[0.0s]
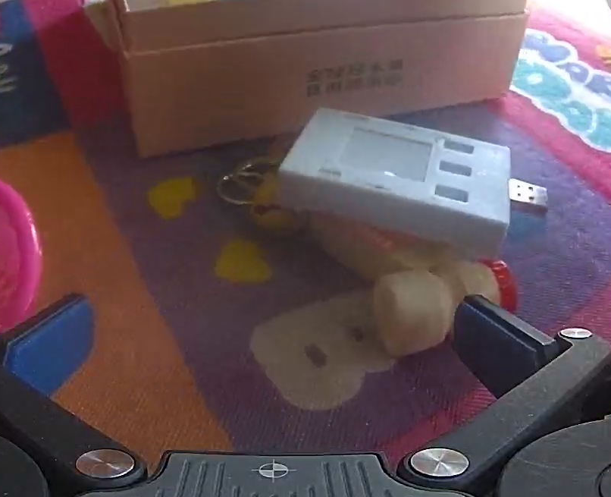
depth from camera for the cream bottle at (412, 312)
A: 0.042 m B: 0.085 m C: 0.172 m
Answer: C: 0.172 m
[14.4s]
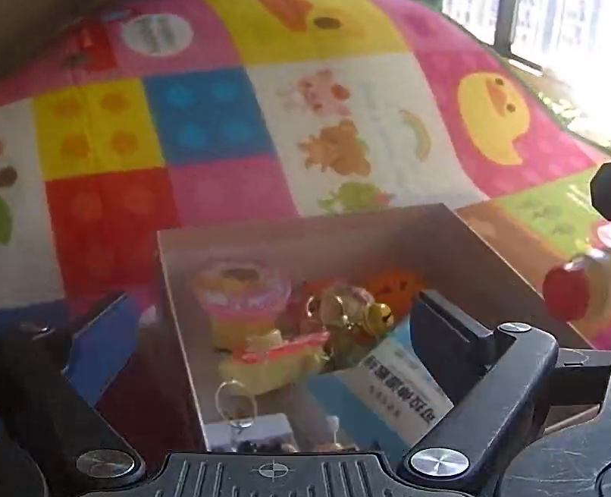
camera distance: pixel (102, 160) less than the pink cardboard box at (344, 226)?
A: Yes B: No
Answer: B: No
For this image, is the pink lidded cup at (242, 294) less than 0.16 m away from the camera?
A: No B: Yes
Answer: A: No
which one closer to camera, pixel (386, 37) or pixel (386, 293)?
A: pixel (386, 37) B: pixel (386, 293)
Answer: B: pixel (386, 293)
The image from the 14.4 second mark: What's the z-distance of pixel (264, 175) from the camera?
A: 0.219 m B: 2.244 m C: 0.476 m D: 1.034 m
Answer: C: 0.476 m
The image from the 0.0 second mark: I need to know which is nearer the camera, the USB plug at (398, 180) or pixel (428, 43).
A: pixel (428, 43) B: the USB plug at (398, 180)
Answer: B: the USB plug at (398, 180)
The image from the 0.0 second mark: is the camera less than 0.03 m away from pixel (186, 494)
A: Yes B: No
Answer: B: No
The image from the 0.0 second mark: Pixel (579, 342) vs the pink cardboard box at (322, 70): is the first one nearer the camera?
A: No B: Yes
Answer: B: Yes
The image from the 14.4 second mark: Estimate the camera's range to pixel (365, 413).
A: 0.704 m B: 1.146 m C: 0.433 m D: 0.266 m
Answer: D: 0.266 m
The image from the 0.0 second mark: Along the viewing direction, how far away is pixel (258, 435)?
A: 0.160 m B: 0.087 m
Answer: A: 0.160 m
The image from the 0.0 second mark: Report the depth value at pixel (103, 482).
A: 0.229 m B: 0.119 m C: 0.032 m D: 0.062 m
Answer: D: 0.062 m
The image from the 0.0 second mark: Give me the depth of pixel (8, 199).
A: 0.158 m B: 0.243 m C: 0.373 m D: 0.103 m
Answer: A: 0.158 m
